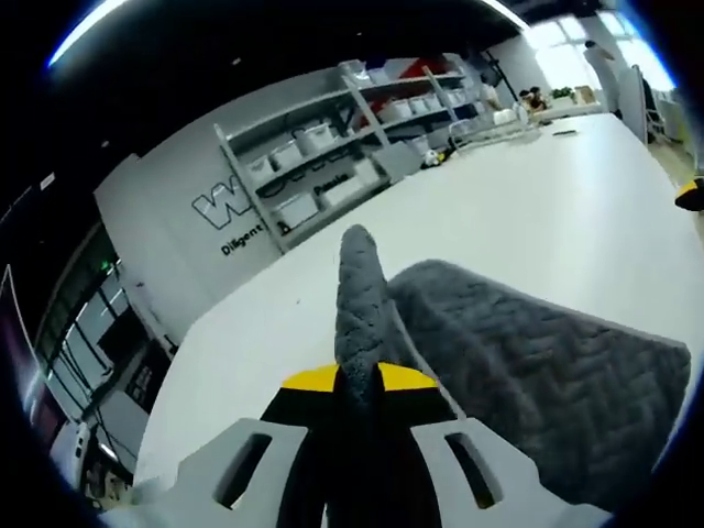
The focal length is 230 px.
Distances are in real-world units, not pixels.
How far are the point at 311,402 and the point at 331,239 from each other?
2.355ft

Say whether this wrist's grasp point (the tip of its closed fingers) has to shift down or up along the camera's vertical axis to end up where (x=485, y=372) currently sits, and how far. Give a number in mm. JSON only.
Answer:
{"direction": "down", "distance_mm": 23}

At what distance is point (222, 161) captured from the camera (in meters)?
2.186

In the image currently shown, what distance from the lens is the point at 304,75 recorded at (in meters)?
2.425

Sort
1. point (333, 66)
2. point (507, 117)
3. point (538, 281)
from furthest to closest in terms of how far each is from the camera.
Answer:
point (333, 66) > point (507, 117) > point (538, 281)

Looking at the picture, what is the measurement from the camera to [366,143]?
286.8 centimetres

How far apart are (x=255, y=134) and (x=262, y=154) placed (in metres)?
0.356

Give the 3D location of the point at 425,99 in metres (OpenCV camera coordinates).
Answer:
(0.929, -2.225, 2.495)

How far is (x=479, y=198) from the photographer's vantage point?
1.430 ft

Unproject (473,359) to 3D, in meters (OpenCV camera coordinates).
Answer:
(0.084, 0.069, 0.143)

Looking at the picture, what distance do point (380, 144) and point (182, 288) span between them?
9.986ft

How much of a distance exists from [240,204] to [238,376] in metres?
2.500

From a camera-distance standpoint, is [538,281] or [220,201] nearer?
[538,281]

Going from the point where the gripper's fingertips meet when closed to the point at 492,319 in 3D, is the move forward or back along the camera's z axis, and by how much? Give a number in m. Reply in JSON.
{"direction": "forward", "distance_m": 0.040}

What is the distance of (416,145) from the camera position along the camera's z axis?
8.671 feet

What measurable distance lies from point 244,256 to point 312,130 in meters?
1.566

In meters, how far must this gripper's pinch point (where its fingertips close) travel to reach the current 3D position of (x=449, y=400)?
0.074

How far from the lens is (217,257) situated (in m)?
2.296

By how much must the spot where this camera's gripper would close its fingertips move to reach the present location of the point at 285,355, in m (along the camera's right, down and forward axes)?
(-0.096, 0.078, 0.171)

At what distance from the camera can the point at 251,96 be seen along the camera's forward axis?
7.175 feet

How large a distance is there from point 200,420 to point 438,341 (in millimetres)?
349

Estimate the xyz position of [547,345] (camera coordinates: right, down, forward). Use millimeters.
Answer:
(130, 56, 112)

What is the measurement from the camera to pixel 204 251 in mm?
2212

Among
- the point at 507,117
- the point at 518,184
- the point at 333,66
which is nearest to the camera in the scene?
the point at 518,184

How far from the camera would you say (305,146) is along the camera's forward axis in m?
2.136

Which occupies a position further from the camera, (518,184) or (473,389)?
(518,184)

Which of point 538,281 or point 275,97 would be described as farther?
point 275,97
